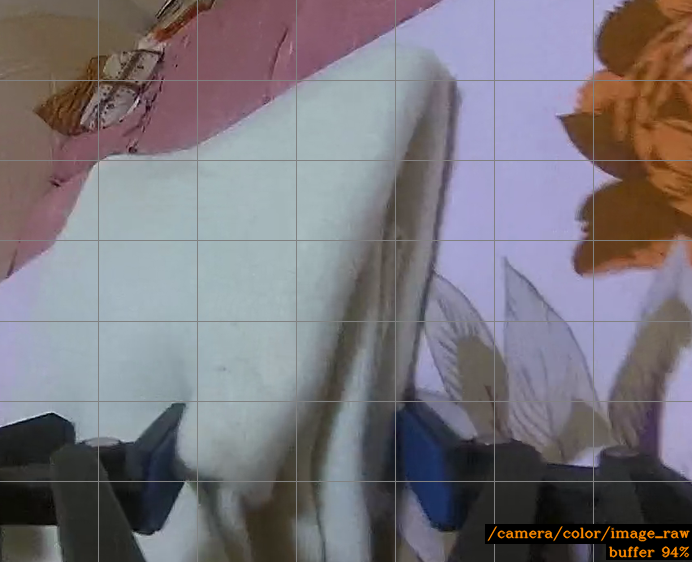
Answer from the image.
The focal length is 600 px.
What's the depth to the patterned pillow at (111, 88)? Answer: 70.8 inches
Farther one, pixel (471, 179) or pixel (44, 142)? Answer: pixel (44, 142)
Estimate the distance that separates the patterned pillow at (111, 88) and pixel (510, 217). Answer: 75.2 inches
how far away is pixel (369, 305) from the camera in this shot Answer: 5.7 inches
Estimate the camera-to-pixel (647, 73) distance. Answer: 6.4 inches
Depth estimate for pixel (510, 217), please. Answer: 6.7 inches
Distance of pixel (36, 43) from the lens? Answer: 74.1 inches
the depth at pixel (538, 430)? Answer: 5.2 inches
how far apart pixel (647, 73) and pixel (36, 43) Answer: 88.3 inches
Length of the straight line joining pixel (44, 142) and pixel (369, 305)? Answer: 78.5 inches
